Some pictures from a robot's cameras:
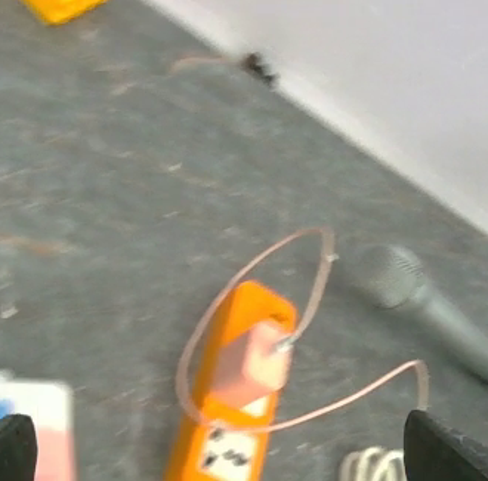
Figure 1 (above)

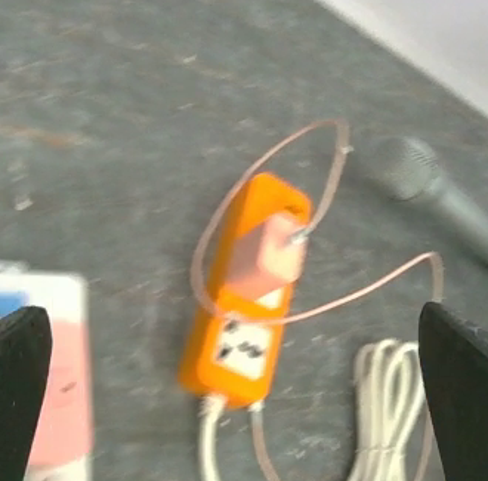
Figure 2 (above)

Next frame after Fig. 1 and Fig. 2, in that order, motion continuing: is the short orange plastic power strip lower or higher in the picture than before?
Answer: Higher
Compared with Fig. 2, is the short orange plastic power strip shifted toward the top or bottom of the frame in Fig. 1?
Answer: Bottom
